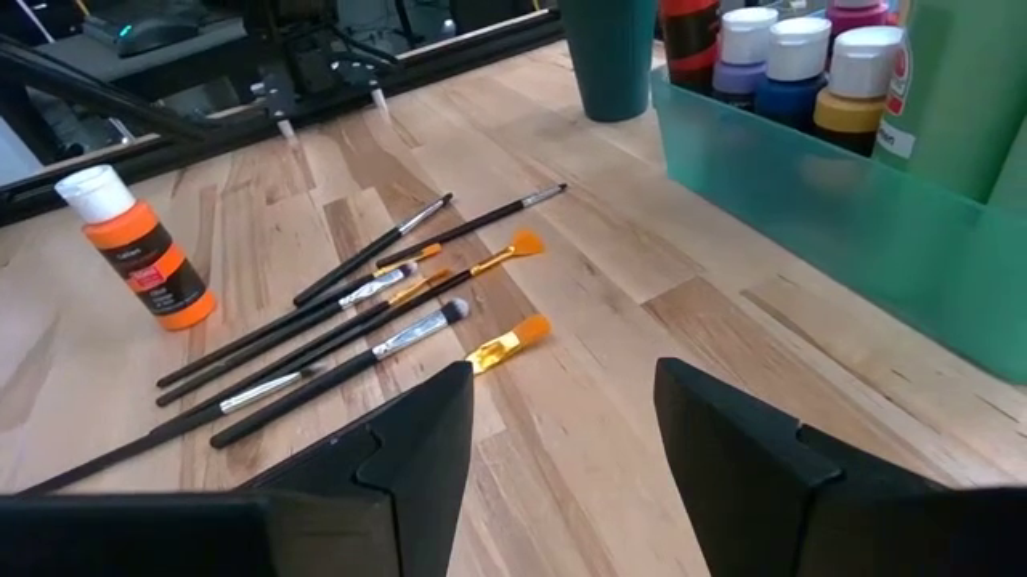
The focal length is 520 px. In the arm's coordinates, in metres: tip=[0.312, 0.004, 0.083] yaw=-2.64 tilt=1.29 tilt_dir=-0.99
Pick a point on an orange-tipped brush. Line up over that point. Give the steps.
Orange-tipped brush: pixel (530, 330)
Where the gripper would land: below the picture
Gap right in the picture ≈ -0.029 m
Gap up in the picture ≈ 0.113 m
Picture right, in the arm's axes = (cos(yaw), sin(yaw)) = (cos(-2.64), sin(-2.64)) = (-0.877, -0.481)
Picture up, in the arm's axes = (-sin(yaw), cos(yaw)) = (0.481, -0.877)
Move = gap right × picture right + gap up × picture up = -0.029 × (-0.877, -0.481) + 0.113 × (0.481, -0.877) = (0.080, -0.085) m
Target = tip + move = (0.312, 0.004) + (0.080, -0.085) = (0.392, -0.081) m
Distance to move = √(0.080² + (-0.085)²) = 0.117 m
Lined up to begin with (within 0.02 m)? 0.117 ≥ 0.02, so no
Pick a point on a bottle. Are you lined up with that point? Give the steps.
Bottle: pixel (122, 229)
Where the gripper would land: below the picture
Gap right in the picture ≈ -0.238 m
Gap up in the picture ≈ 0.165 m
Picture right, in the arm's axes = (cos(yaw), sin(yaw)) = (cos(-2.64), sin(-2.64)) = (-0.877, -0.481)
Picture up, in the arm's axes = (-sin(yaw), cos(yaw)) = (0.481, -0.877)
Move = gap right × picture right + gap up × picture up = -0.238 × (-0.877, -0.481) + 0.165 × (0.481, -0.877) = (0.288, -0.030) m
Target = tip + move = (0.312, 0.004) + (0.288, -0.030) = (0.600, -0.026) m
Distance to move = √(0.288² + (-0.030)²) = 0.290 m
Lined up (within 0.02 m)? 0.290 ≥ 0.02, so no
